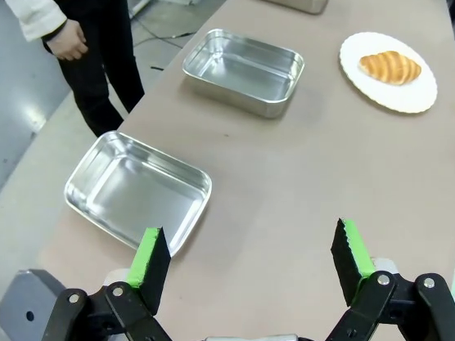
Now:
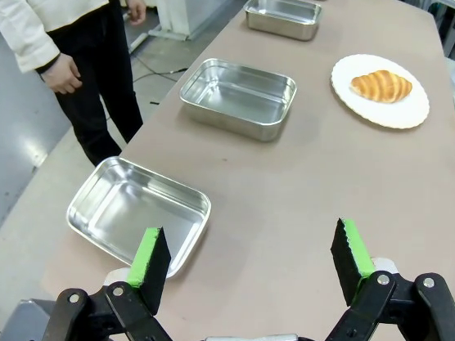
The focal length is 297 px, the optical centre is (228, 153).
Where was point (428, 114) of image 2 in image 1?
[435, 99]
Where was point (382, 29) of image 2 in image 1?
[393, 8]
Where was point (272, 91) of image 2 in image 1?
[278, 65]
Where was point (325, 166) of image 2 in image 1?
[329, 147]
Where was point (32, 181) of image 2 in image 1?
[30, 147]
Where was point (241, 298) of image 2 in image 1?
[238, 279]
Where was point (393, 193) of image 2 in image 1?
[395, 179]
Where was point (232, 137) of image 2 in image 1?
[235, 112]
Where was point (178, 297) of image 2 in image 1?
[177, 276]
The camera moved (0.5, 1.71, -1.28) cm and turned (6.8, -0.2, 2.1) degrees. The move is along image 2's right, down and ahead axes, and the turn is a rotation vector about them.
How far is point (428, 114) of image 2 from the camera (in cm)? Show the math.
Same point in image 1: (435, 99)
Lens distortion: too large to triangulate
Estimated depth ≈ 52.9 cm
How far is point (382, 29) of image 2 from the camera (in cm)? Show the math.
Same point in image 1: (393, 8)
Lens distortion: too large to triangulate
Estimated depth ≈ 71.9 cm
